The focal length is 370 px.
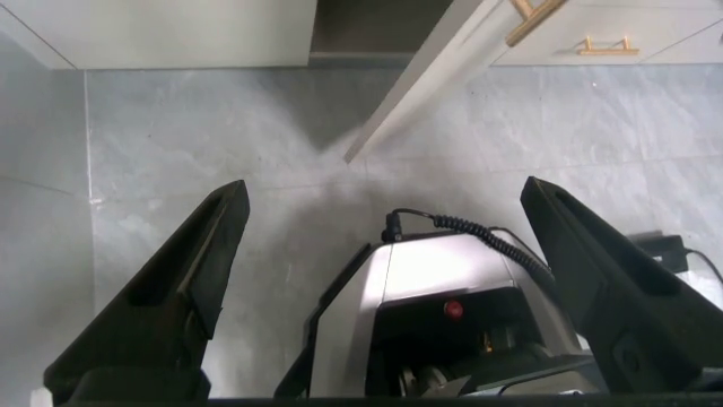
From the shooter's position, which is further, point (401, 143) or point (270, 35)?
point (401, 143)

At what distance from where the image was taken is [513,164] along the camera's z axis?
36.17 inches

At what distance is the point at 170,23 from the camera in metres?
0.528

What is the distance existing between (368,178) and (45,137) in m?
0.583

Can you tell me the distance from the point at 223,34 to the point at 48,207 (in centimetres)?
39.5

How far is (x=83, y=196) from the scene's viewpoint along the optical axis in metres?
0.689

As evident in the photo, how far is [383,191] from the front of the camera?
0.840 m

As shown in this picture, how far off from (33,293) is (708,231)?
5.148ft

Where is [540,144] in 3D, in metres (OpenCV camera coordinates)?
(0.465, -0.164, 0.946)

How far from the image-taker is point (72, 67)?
1.960 ft

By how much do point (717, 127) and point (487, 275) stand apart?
106.9cm

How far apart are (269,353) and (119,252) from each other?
354 mm

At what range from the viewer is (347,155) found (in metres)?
0.792

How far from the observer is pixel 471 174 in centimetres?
89.0

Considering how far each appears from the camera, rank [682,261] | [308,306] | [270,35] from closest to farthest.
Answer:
[270,35] → [308,306] → [682,261]

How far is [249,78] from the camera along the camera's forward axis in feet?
2.631

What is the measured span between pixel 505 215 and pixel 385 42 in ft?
1.622

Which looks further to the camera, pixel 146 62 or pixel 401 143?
pixel 401 143

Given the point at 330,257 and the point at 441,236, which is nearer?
the point at 441,236

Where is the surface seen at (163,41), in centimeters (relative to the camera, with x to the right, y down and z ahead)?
(-30.3, -25.7, 56.8)

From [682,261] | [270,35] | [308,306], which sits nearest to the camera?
[270,35]

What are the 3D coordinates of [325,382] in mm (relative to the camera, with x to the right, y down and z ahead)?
(-51, 264, 557)

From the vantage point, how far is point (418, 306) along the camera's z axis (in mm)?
585
